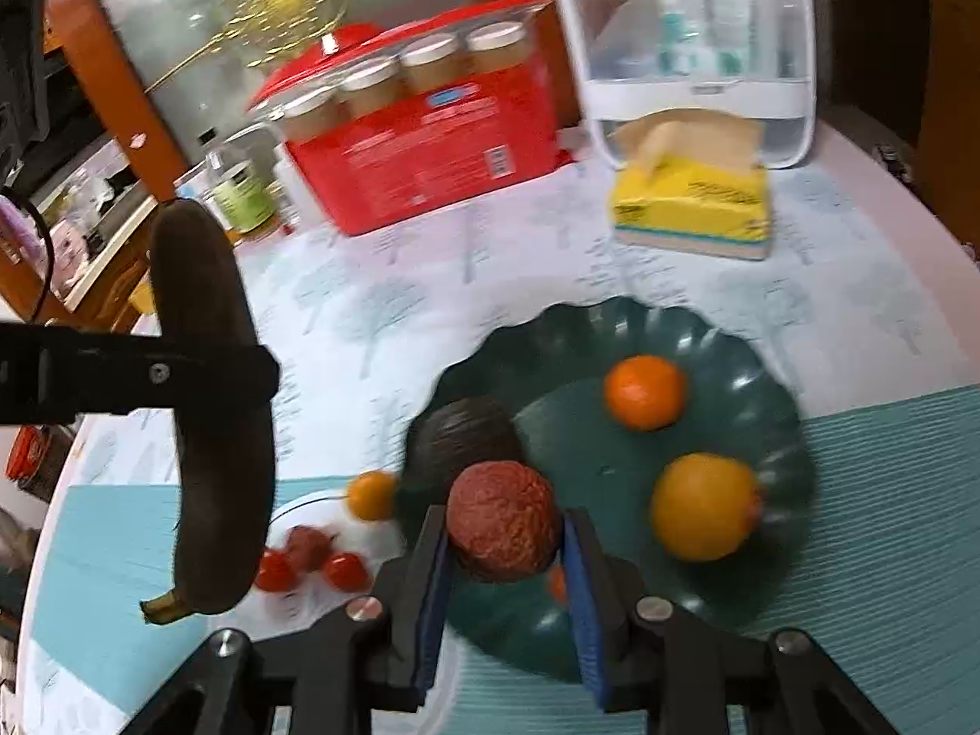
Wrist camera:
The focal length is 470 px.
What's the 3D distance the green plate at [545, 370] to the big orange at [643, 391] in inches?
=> About 3 in
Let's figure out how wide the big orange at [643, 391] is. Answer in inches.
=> About 2 in
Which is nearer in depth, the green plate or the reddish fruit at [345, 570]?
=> The reddish fruit
